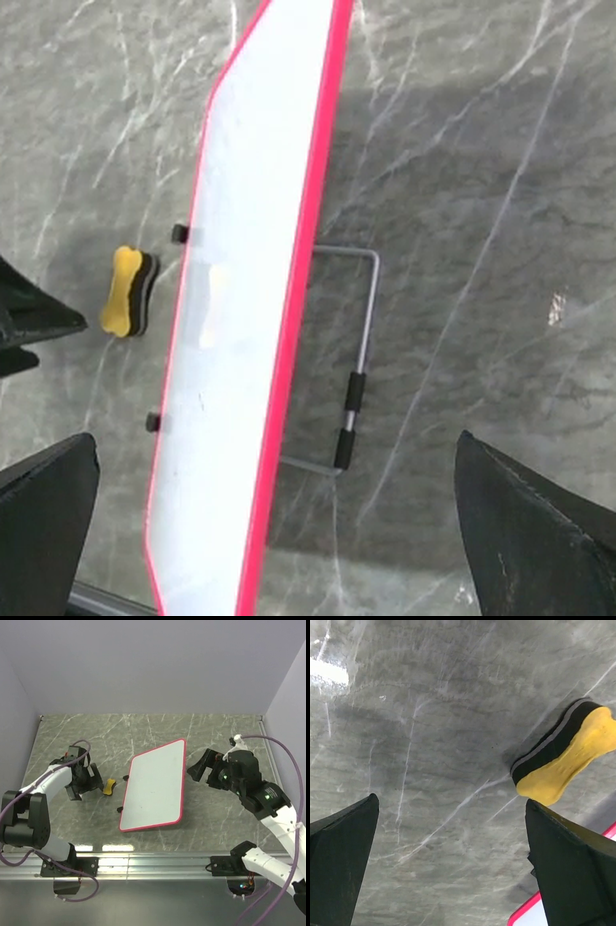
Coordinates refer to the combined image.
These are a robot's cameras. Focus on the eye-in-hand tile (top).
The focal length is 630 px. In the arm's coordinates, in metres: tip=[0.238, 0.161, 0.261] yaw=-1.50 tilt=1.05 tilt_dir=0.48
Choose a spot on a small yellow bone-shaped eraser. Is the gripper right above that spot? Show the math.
Small yellow bone-shaped eraser: pixel (129, 291)
Going straight down, the gripper lands at: (542, 427)
Error right in the picture: about -0.318 m
Error up in the picture: about 0.106 m
Picture right, in the arm's axes = (cos(yaw), sin(yaw)) = (cos(-1.50), sin(-1.50)) = (0.071, -0.997)
Picture up, in the arm's axes = (-sin(yaw), cos(yaw)) = (0.997, 0.071)
Move = error right * picture right + error up * picture up = -0.318 * (0.071, -0.997) + 0.106 * (0.997, 0.071) = (0.083, 0.325) m
New position = tip + move = (0.238, 0.161) + (0.083, 0.325) = (0.321, 0.486) m
Distance to move = sqrt(0.083^2 + 0.325^2) = 0.335 m
Lined up (within 0.02 m)? 0.335 >= 0.02, so no
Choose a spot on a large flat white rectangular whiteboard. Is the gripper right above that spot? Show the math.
Large flat white rectangular whiteboard: pixel (234, 363)
Going straight down, the gripper lands at: (542, 427)
Error right in the picture: about -0.091 m
Error up in the picture: about 0.031 m
Picture right, in the arm's axes = (cos(yaw), sin(yaw)) = (cos(-1.50), sin(-1.50)) = (0.071, -0.997)
Picture up, in the arm's axes = (-sin(yaw), cos(yaw)) = (0.997, 0.071)
Move = error right * picture right + error up * picture up = -0.091 * (0.071, -0.997) + 0.031 * (0.997, 0.071) = (0.024, 0.093) m
New position = tip + move = (0.238, 0.161) + (0.024, 0.093) = (0.262, 0.254) m
Distance to move = sqrt(0.024^2 + 0.093^2) = 0.096 m
Lined up (within 0.02 m)? 0.096 >= 0.02, so no
